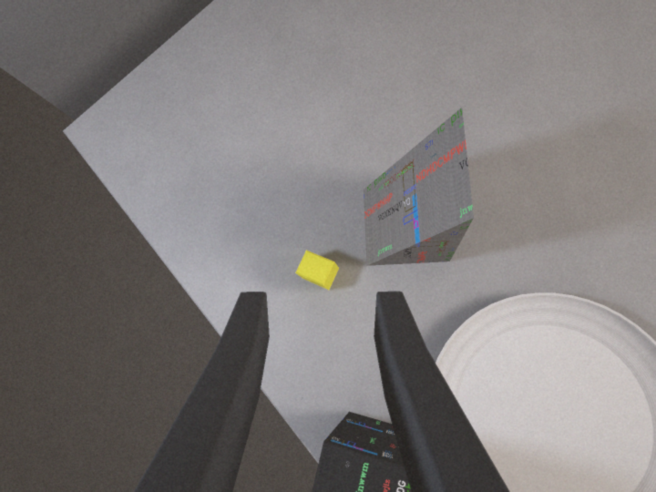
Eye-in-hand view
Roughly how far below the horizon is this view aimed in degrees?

74 degrees

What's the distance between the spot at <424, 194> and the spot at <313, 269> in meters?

0.126m

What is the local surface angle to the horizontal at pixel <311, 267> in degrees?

0 degrees

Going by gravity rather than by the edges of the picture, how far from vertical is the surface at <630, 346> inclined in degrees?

70 degrees

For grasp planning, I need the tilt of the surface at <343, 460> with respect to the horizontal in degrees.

0 degrees

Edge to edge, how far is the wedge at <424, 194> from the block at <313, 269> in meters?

0.028m

